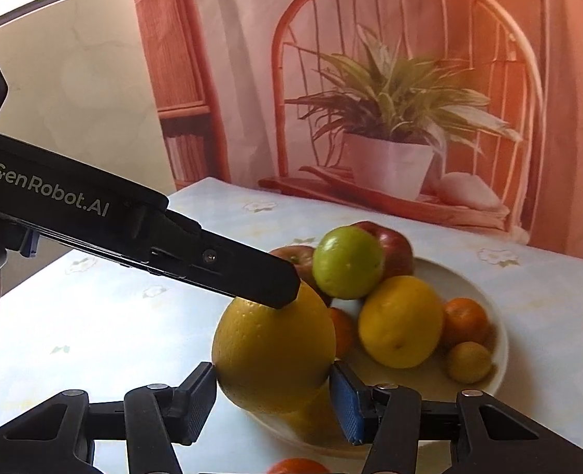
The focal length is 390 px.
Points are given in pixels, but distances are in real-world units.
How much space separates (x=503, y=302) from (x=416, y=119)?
0.923ft

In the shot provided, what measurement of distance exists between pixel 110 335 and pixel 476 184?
1.529ft

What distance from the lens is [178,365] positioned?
0.274 meters

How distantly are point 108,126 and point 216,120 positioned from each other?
417 millimetres

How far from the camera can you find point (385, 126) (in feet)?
1.702

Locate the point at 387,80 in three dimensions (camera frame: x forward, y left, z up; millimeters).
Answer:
(485, -129, 213)

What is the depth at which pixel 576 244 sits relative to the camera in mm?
422

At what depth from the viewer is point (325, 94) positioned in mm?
551

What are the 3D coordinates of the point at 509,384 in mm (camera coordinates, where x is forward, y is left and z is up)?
(222, -151, -97)

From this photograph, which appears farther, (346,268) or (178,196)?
(178,196)

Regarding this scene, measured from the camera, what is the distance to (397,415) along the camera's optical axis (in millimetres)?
78

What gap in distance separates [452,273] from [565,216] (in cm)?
26.9

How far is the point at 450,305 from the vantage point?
247 millimetres

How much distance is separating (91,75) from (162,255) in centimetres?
97.5

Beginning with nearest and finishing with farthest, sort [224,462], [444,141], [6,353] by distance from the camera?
1. [224,462]
2. [6,353]
3. [444,141]

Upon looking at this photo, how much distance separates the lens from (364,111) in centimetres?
52.9

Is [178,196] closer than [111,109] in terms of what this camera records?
Yes

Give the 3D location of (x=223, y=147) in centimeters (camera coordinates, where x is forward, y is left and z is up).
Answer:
(71.9, 12.7, 17.3)

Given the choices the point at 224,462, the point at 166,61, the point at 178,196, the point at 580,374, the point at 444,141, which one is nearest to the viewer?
the point at 224,462

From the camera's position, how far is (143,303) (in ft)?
1.155

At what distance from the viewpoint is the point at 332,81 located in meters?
0.533

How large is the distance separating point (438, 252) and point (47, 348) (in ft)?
1.295

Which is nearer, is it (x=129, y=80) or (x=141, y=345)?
(x=141, y=345)
